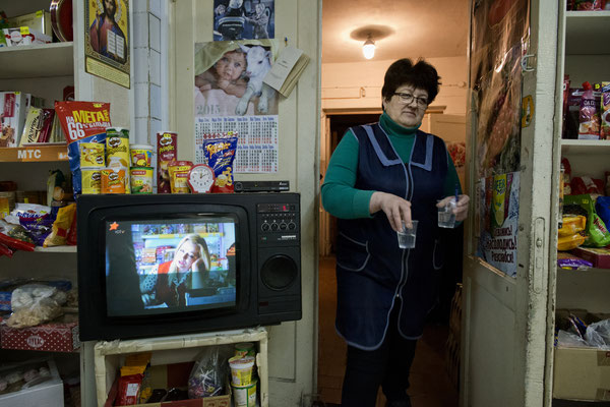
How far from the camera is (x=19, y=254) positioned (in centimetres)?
174

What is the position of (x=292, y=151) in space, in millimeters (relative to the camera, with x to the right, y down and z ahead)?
(-59, -242, 1670)

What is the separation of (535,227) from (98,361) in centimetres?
131

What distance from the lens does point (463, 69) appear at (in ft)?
14.9

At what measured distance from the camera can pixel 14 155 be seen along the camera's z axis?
1.36 metres

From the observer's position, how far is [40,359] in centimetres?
158

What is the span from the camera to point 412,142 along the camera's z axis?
139 centimetres

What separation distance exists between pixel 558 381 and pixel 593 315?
1.87 feet

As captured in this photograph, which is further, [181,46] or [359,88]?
[359,88]

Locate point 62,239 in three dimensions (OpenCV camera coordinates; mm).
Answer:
(-893, 133, 1329)

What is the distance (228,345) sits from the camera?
1.39 meters

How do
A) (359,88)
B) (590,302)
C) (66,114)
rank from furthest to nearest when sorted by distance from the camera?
(359,88), (590,302), (66,114)

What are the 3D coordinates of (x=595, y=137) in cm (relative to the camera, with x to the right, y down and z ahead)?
(96, -22, 120)

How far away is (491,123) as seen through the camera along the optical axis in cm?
137

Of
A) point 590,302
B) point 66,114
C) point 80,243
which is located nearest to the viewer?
point 80,243

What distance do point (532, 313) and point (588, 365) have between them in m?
0.31

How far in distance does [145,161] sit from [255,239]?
468 millimetres

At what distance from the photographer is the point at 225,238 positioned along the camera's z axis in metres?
1.11

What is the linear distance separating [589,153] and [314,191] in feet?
3.67

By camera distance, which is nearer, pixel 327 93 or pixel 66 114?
pixel 66 114

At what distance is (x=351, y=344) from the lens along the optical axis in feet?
4.31

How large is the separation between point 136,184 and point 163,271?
317 mm

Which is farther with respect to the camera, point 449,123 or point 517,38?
point 449,123
